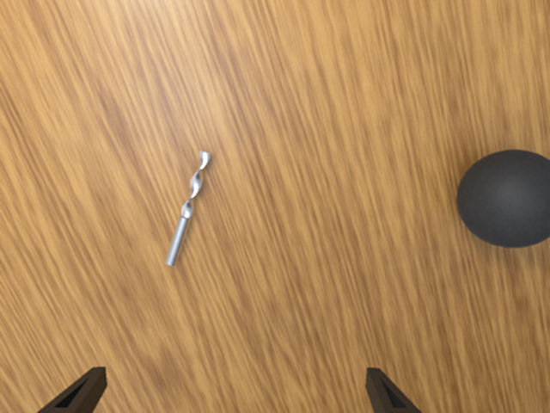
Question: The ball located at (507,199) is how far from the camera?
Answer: about 8.0 in

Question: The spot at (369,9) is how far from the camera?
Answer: about 8.8 in

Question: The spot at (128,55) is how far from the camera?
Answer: about 8.9 in

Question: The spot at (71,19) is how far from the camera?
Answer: about 8.7 in

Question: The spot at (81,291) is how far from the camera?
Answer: about 10.4 in

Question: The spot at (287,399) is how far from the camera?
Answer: about 11.5 in

